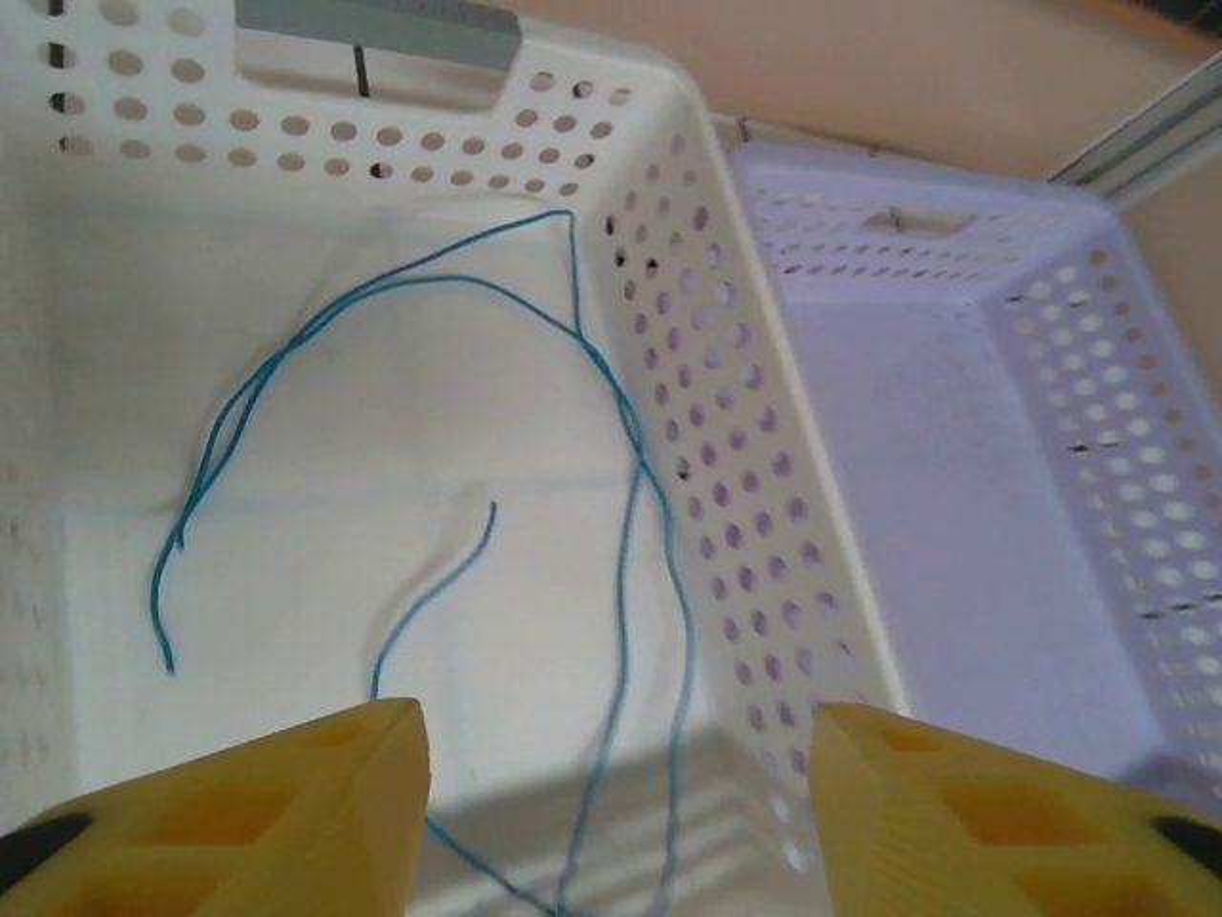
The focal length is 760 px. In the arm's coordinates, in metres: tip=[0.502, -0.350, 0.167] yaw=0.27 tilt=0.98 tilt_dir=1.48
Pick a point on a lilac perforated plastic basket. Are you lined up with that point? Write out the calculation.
Lilac perforated plastic basket: at (1016, 419)
Going straight down, the gripper lands at: (367, 775)
Gap right in the image: about 0.325 m
Gap up in the image: about 0.189 m
Image right, in the arm's axes = (cos(yaw), sin(yaw)) = (cos(0.27), sin(0.27)) = (0.964, 0.267)
Image up, in the arm's axes = (-sin(yaw), cos(yaw)) = (-0.267, 0.964)
Move = gap right * image right + gap up * image up = 0.325 * (0.964, 0.267) + 0.189 * (-0.267, 0.964) = (0.263, 0.269) m
Goal = tip + move = (0.502, -0.350) + (0.263, 0.269) = (0.765, -0.081) m
Distance to move = sqrt(0.263^2 + 0.269^2) = 0.376 m
Lined up (within 0.02 m)? 0.376 >= 0.02, so no
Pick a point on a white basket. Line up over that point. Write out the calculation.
White basket: at (193, 201)
Going straight down, the gripper lands at: (367, 775)
Gap right in the image: about -0.081 m
Gap up in the image: about 0.170 m
Image right, in the arm's axes = (cos(yaw), sin(yaw)) = (cos(0.27), sin(0.27)) = (0.964, 0.267)
Image up, in the arm's axes = (-sin(yaw), cos(yaw)) = (-0.267, 0.964)
Move = gap right * image right + gap up * image up = -0.081 * (0.964, 0.267) + 0.170 * (-0.267, 0.964) = (-0.123, 0.142) m
Goal = tip + move = (0.502, -0.350) + (-0.123, 0.142) = (0.379, -0.208) m
Distance to move = sqrt((-0.123)^2 + 0.142^2) = 0.188 m
Lined up before moving (within 0.02 m)? 0.188 >= 0.02, so no
